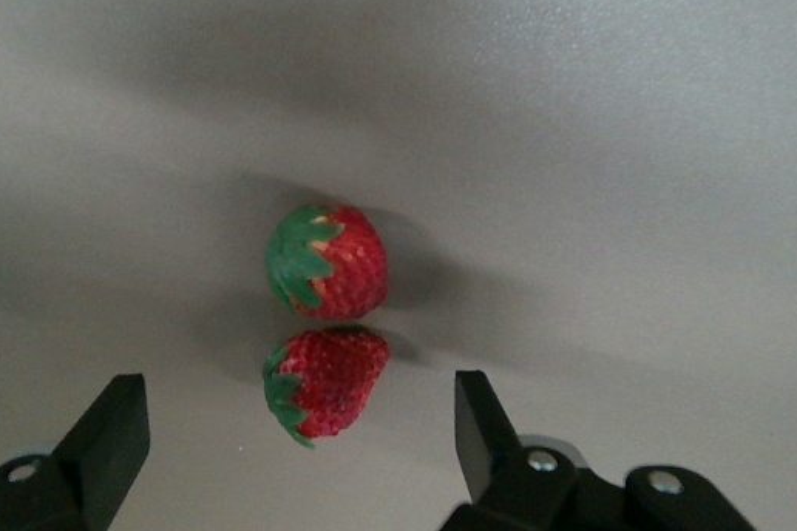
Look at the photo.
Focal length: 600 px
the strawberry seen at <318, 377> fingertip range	1.0 cm
